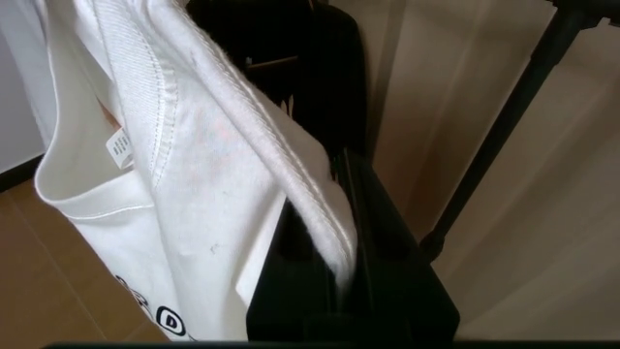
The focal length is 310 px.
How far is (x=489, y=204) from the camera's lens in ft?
2.257

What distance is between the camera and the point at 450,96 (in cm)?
59.0

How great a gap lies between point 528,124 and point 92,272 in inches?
53.65

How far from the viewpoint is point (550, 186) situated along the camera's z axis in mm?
566

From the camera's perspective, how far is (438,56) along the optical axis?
1.821 ft

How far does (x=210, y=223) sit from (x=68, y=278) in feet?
4.179

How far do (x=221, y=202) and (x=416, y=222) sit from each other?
849mm

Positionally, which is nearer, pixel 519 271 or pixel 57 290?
pixel 519 271

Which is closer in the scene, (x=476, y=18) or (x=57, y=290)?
(x=476, y=18)

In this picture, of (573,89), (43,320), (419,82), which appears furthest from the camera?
(43,320)

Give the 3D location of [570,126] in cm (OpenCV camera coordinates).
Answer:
(42.0, -7.8, 48.7)

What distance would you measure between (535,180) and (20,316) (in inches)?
58.31

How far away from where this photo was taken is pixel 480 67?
0.518 meters

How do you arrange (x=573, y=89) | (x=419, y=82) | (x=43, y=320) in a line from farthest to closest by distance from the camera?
(x=43, y=320) > (x=419, y=82) > (x=573, y=89)

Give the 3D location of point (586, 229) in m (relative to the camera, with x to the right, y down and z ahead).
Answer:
(0.515, 0.099, 0.561)

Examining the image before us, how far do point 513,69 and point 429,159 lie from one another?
284 mm

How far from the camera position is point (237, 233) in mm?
133

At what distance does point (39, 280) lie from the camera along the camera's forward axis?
1047 mm

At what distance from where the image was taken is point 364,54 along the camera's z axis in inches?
25.34

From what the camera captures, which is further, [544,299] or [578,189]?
[544,299]

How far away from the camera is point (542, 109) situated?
0.492m

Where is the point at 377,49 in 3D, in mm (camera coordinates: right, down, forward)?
(141, -253, 621)

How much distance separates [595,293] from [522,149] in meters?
0.350
